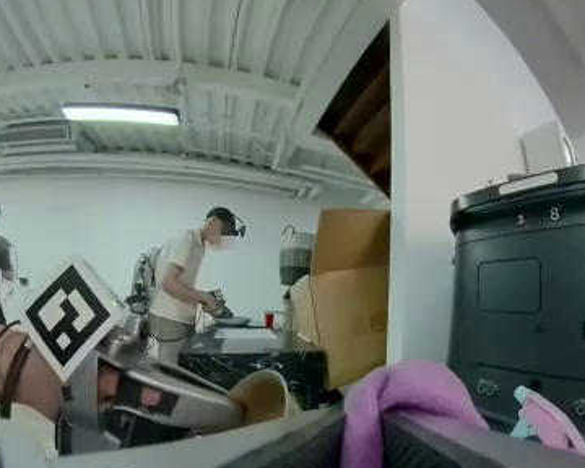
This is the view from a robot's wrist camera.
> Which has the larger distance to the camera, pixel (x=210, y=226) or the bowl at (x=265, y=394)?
pixel (x=210, y=226)
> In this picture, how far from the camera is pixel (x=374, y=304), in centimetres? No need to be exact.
93 centimetres
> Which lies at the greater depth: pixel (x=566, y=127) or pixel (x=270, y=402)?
pixel (x=566, y=127)
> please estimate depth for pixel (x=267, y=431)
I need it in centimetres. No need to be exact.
7 centimetres
